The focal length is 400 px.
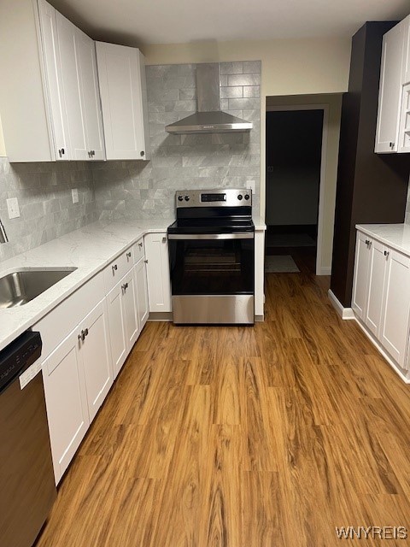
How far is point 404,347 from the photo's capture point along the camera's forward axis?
250cm

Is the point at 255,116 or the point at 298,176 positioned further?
the point at 298,176

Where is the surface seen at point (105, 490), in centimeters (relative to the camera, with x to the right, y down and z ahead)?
(-45, 98, 179)

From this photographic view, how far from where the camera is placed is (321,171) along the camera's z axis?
4508 millimetres

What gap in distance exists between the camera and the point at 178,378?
2.71 metres

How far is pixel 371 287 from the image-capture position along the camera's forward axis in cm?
302

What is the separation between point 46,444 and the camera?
60.2 inches

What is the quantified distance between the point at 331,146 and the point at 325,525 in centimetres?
383

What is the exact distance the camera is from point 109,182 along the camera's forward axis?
12.6 ft

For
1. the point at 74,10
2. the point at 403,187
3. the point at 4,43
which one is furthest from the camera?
the point at 403,187

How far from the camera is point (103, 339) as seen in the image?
2.30 metres

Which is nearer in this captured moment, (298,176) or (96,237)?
(96,237)

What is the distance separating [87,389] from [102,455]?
337mm

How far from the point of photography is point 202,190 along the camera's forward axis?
12.1ft

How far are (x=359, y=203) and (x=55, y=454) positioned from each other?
111 inches

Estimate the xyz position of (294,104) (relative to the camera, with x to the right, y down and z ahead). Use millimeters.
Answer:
(985, -1863, 4367)

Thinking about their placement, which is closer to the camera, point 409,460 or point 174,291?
point 409,460

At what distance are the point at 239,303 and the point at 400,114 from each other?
6.06 feet

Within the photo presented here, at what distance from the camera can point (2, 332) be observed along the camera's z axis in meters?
1.31

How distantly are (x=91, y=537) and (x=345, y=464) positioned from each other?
3.87 ft

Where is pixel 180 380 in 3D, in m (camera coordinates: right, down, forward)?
(-0.16, 0.73, 2.68)

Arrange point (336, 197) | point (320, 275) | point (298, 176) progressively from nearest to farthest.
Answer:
point (336, 197)
point (320, 275)
point (298, 176)

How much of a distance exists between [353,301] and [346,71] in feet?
6.59
